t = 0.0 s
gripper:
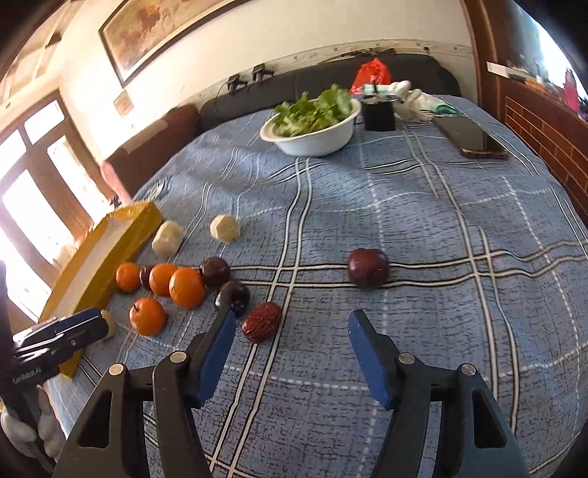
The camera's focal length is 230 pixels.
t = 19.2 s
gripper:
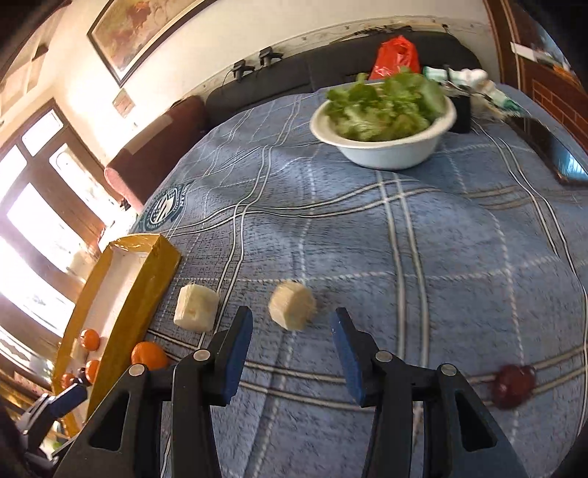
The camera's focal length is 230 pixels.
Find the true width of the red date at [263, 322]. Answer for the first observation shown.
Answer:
I'd say 3cm.
